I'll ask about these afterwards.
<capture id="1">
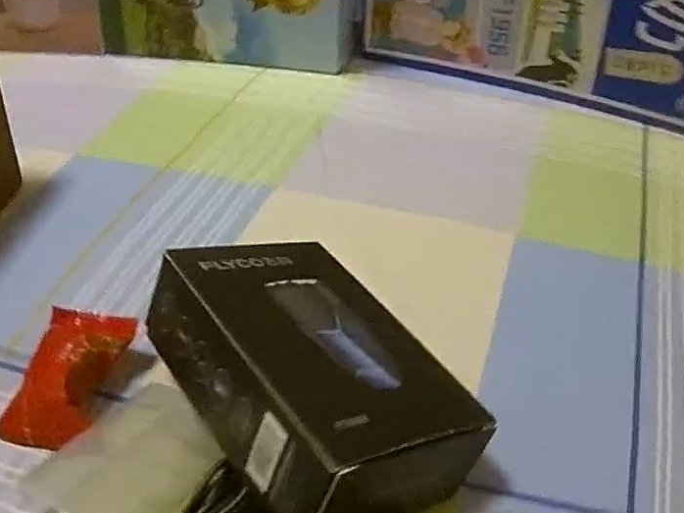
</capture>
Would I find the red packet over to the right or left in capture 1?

left

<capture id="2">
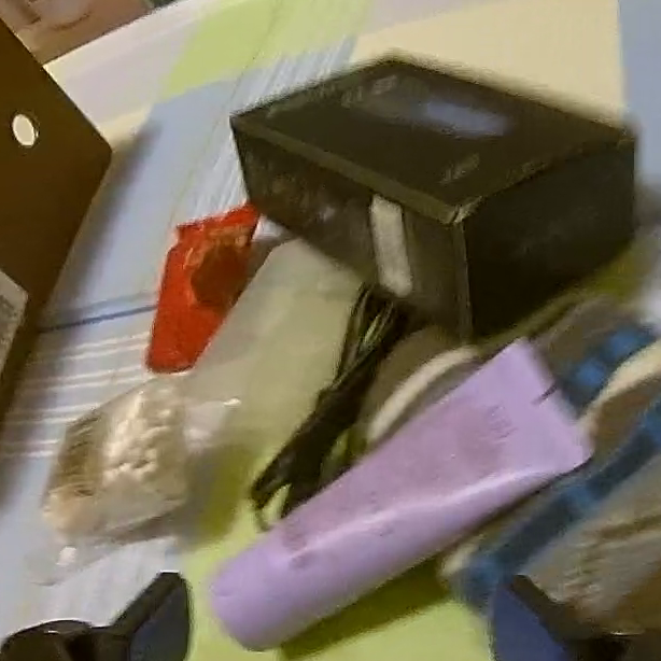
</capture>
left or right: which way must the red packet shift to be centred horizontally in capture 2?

right

